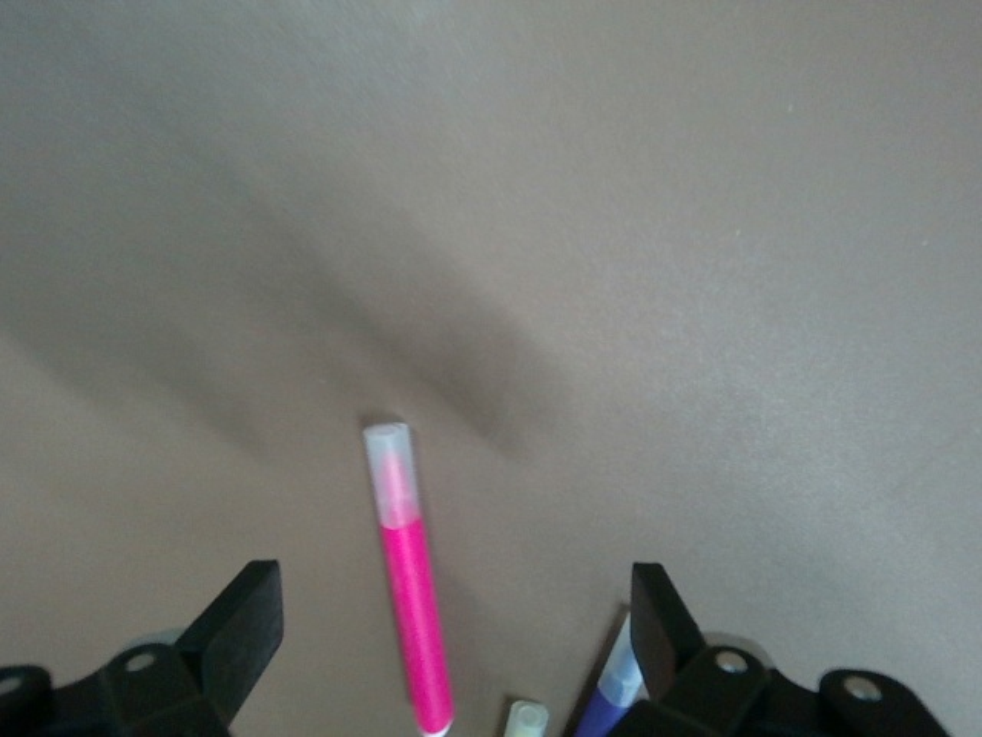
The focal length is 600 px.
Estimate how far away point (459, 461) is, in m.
0.221
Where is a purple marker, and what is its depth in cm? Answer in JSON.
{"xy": [606, 699], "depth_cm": 23.8}
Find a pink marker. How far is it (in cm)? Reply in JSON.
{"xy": [407, 591], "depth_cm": 22.6}
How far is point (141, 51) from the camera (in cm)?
18.8
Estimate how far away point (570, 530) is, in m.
0.227
